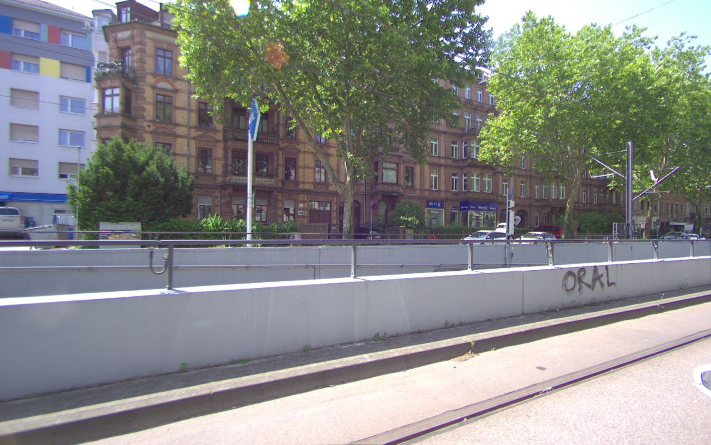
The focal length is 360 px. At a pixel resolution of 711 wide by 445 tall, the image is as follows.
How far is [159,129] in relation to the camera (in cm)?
2741

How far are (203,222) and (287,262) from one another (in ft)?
45.9

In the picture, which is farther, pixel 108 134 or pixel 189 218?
pixel 108 134

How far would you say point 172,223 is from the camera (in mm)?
22727

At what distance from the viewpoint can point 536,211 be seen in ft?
168

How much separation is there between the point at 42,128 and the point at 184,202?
18.4 metres

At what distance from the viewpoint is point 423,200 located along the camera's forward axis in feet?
134

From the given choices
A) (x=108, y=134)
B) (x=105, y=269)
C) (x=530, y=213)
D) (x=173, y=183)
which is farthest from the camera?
(x=530, y=213)

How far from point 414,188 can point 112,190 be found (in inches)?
1096

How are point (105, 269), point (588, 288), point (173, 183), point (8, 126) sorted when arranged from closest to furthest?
point (588, 288)
point (105, 269)
point (173, 183)
point (8, 126)

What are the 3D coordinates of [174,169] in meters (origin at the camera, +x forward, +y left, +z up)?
(23.68, 11.93, 3.48)

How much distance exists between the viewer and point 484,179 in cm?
4409

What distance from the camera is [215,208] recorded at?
2972 cm

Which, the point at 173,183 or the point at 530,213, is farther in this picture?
the point at 530,213

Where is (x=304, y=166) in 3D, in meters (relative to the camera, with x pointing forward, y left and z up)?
(33.57, 4.91, 5.18)

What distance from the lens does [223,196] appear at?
29.7 metres

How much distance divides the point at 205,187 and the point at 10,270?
69.8 ft

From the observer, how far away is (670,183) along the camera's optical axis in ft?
161

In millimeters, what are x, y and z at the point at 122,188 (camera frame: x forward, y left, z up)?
(21910, 14169, 2133)

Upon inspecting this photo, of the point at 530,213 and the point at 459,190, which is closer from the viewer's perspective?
the point at 459,190

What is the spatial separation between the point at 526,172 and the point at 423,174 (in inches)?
727

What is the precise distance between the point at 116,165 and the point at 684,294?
25563mm

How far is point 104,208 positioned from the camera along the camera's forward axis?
20.9 meters
